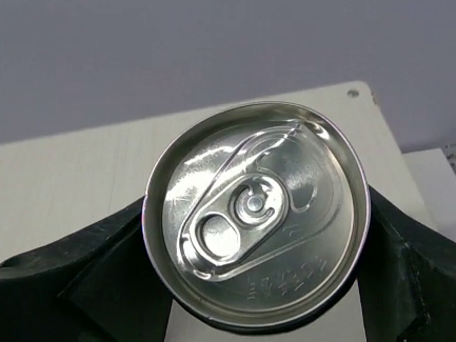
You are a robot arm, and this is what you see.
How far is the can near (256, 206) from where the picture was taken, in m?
0.099 m
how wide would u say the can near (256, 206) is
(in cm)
5.4 cm
